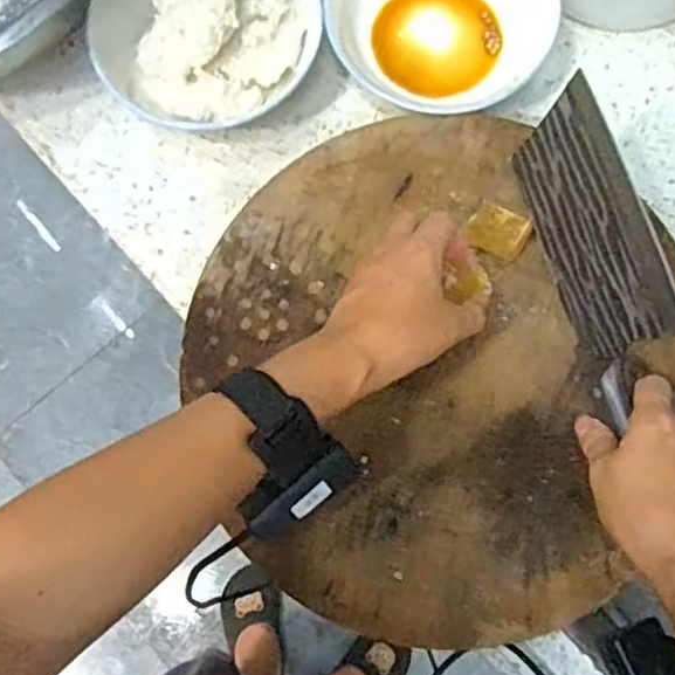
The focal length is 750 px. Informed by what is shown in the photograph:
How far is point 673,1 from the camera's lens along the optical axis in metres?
0.579

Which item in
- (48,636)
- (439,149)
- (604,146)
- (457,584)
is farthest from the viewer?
(439,149)

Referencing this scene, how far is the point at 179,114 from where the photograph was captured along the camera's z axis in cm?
60.4

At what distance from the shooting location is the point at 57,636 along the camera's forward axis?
319 mm

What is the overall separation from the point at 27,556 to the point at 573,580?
1.110ft

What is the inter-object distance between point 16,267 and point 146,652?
0.748 meters

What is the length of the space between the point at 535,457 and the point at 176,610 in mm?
995

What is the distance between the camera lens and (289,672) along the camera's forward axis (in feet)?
4.026

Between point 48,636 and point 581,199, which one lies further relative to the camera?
point 581,199

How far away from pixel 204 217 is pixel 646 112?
369 millimetres

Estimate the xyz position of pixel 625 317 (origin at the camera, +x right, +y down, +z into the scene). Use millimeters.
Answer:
(168, -10, 427)

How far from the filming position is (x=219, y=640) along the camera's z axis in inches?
51.17

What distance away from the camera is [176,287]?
596 mm

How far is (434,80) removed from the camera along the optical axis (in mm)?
623

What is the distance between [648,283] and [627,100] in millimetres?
273

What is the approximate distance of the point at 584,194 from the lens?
1.451ft

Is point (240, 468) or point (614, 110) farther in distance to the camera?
point (614, 110)

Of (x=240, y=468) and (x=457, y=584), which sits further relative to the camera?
(x=457, y=584)

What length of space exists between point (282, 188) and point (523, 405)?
0.769 feet

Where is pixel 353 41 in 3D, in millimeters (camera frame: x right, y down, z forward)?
(16, -237, 616)

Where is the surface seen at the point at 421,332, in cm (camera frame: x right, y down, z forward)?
(5.0, -0.2, 43.1)

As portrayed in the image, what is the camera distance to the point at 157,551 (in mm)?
348

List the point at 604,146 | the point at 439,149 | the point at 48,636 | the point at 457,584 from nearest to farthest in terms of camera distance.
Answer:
the point at 48,636, the point at 604,146, the point at 457,584, the point at 439,149
